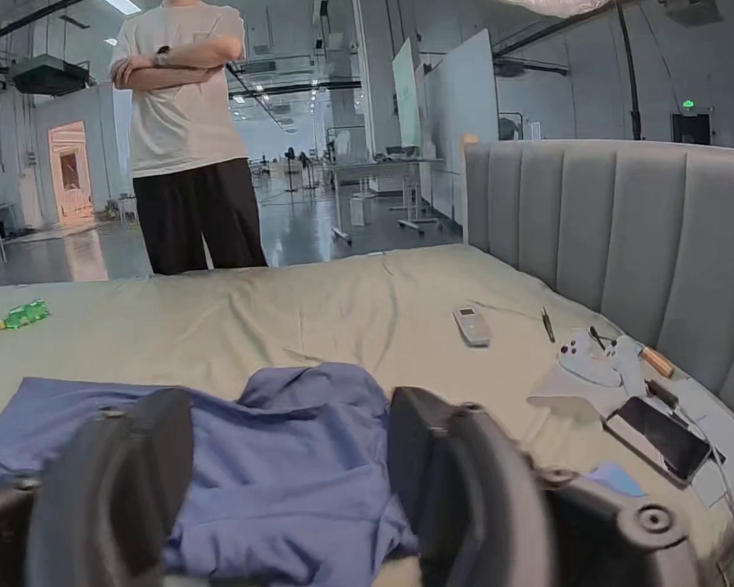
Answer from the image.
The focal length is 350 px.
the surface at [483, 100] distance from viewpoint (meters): 2.55
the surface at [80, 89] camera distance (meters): 4.70
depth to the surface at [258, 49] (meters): 5.71
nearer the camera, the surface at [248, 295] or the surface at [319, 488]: surface at [319, 488]
